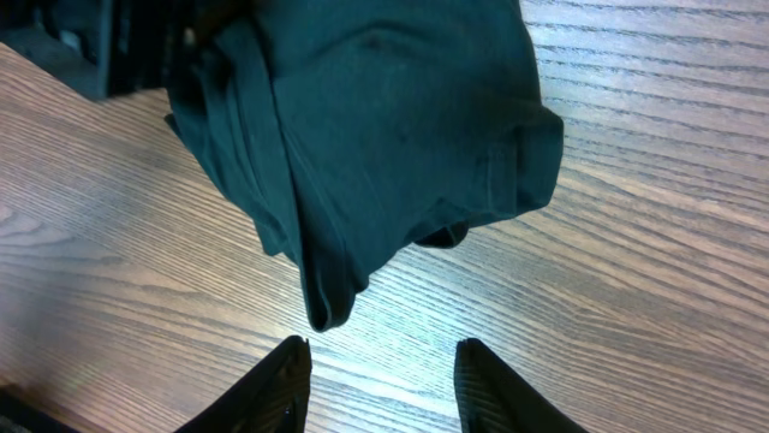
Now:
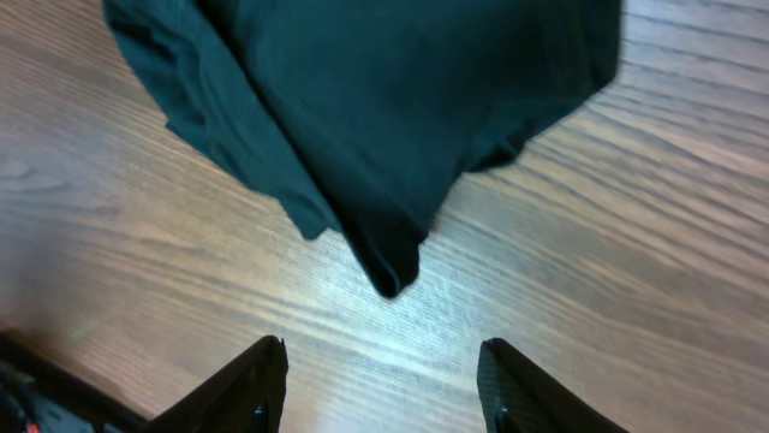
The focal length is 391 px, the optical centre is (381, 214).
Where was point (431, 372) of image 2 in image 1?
[417, 401]
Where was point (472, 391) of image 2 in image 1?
[455, 416]
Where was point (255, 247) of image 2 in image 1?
[249, 288]
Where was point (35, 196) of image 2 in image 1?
[42, 250]
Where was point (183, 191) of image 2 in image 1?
[182, 240]
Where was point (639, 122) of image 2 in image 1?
[576, 164]
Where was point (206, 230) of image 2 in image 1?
[203, 274]
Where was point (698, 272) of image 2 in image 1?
[642, 291]
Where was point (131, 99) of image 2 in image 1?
[137, 158]
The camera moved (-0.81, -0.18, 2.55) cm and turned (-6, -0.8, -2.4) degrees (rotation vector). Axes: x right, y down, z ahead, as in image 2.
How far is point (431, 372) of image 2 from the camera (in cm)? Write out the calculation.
In image 1: (417, 401)
Lens distortion: small
Corrected for the turn = (417, 401) rotated by (6, 0.8, 2.4) degrees = (414, 354)
Parallax in y = 354 - 372 = -18 px
Pixels from centre = 354 - 214 = 140 px
Depth = (focal length × move down - pixels from centre × move ahead) / parallax = (391 × (-0.18) - 140 × 2.55) / (-18) = (-70.38 - 357) / (-18) = -427.38 / (-18) = 23.7 cm
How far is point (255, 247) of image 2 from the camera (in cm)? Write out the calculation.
In image 1: (249, 288)
Lens distortion: small
Corrected for the turn = (249, 288) rotated by (6, 0.8, 2.4) degrees = (255, 241)
Parallax in y = 241 - 247 = -6 px, too small to triangulate
Depth ≈ 25.2 cm
